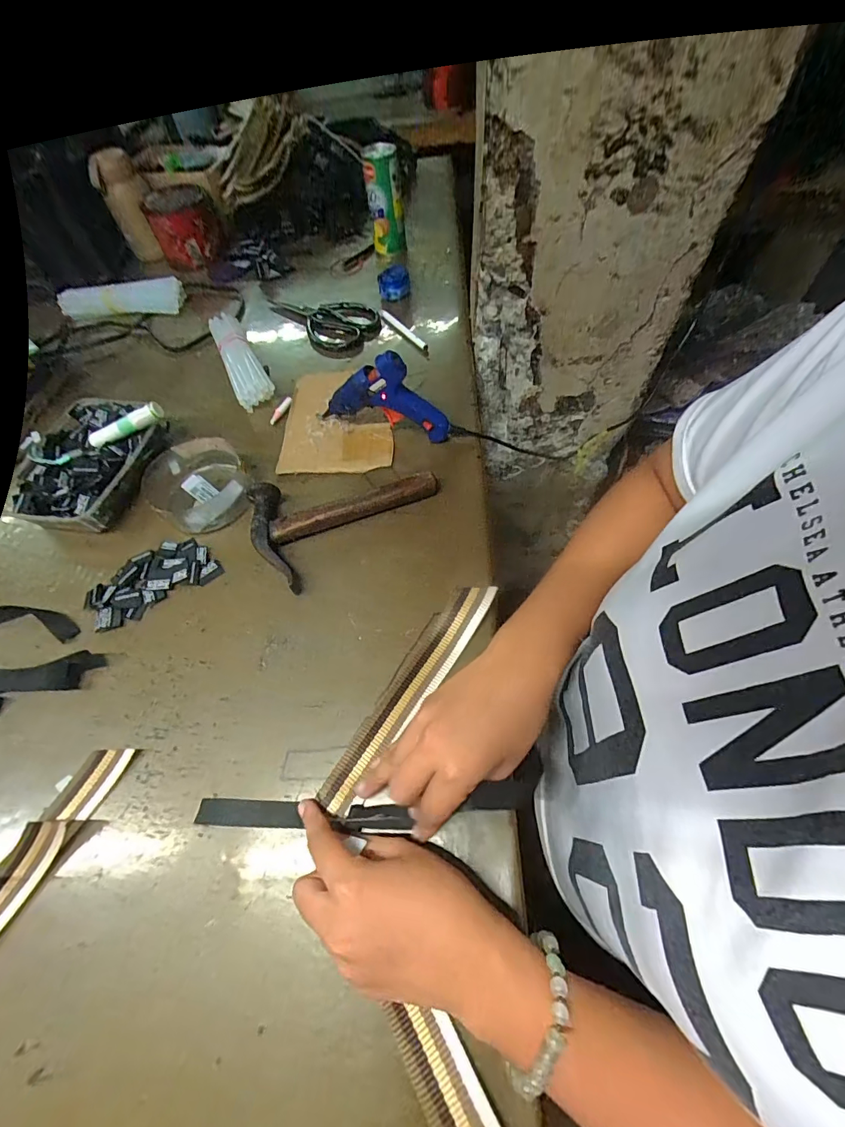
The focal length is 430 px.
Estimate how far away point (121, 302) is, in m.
0.633
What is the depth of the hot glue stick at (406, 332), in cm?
58.4
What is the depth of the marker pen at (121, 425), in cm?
46.9
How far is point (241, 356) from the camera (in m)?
0.549
